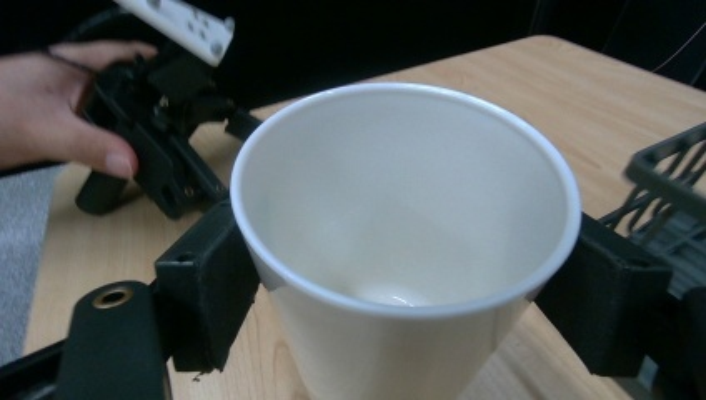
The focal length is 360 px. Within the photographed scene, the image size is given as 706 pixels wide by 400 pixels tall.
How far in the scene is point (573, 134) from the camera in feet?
1.066

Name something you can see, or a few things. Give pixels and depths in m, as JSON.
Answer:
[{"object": "cup", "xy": [407, 242], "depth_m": 0.129}]

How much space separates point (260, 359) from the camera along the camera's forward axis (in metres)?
0.188

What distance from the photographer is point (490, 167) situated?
0.092m

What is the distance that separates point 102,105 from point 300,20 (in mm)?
671

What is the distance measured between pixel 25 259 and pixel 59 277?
1.087 m

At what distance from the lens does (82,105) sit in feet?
0.677

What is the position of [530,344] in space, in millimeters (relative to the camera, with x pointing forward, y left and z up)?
(188, -93, -75)

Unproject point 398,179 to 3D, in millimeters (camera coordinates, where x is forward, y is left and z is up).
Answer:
(111, -14, 6)

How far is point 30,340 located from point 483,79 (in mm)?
447

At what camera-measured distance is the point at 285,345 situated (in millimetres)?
192

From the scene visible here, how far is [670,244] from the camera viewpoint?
187 mm

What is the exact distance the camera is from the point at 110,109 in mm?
203

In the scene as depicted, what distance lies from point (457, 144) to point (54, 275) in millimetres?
269

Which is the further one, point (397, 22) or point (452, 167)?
point (397, 22)

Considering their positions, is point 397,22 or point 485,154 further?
point 397,22

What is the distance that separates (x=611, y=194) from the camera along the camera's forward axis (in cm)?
26.8

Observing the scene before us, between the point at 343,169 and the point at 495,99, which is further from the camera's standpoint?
the point at 495,99
